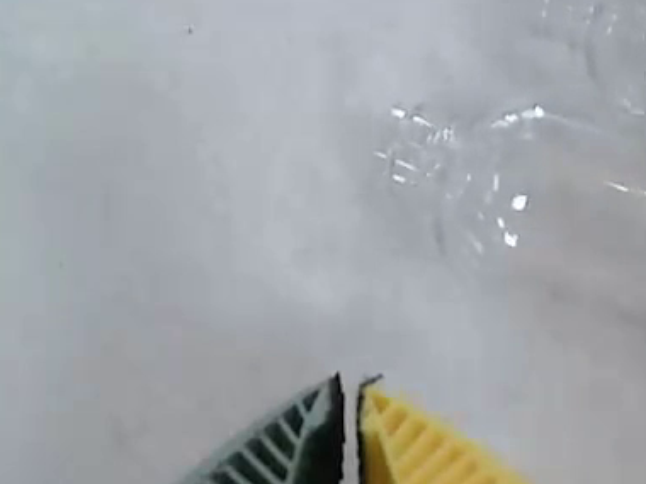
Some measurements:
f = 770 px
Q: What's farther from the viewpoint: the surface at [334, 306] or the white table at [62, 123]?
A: the white table at [62, 123]
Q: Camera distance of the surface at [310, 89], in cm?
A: 19.1 centimeters
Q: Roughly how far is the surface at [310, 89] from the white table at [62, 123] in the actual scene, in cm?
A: 6.9 centimeters
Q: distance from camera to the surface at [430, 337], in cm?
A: 16.0 centimeters
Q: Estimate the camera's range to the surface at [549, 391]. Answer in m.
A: 0.149 meters
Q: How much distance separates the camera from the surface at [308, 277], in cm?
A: 17.5 centimeters
